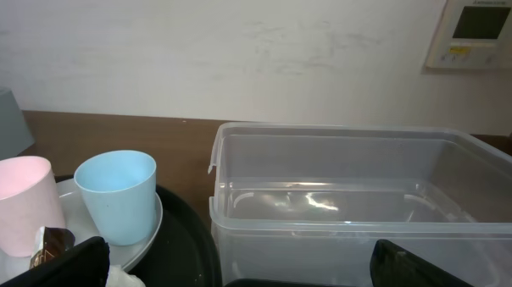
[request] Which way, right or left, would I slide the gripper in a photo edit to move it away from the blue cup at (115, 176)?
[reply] Right.
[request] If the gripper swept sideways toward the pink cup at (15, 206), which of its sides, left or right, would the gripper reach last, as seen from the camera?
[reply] Left.
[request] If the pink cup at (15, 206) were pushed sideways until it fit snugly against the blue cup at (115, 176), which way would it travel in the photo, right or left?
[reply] Right.
